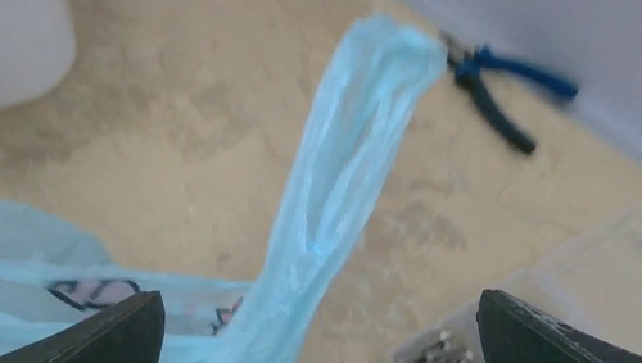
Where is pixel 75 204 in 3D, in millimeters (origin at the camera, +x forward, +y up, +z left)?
(459, -19, 203)

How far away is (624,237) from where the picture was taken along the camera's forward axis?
0.463 meters

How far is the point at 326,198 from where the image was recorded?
9.35 inches

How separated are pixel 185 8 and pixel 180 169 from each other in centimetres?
20.7

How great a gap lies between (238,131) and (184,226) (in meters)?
0.105

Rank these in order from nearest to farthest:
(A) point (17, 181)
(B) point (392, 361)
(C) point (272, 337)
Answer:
(C) point (272, 337), (B) point (392, 361), (A) point (17, 181)

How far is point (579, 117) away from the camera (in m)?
0.543

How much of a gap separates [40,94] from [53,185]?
10.5cm

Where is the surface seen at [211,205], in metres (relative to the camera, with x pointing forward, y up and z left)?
(0.464, -0.021, 0.091)

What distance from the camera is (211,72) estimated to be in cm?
54.7

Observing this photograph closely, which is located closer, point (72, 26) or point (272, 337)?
point (272, 337)

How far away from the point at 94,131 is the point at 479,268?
354 millimetres

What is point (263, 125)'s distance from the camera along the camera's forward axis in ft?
1.684

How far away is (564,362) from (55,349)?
8.9 centimetres

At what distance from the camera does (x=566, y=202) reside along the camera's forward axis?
48.2cm

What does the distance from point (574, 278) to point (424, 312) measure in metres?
0.127

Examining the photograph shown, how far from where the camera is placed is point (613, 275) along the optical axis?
443 millimetres

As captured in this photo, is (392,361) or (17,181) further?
(17,181)

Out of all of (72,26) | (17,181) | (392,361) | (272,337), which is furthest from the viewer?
(72,26)

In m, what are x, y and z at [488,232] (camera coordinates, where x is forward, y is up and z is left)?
(0.462, -0.043, -0.140)

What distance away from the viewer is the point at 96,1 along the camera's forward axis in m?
0.596

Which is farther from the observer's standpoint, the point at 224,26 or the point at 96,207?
the point at 224,26

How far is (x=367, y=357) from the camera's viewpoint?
0.399 m
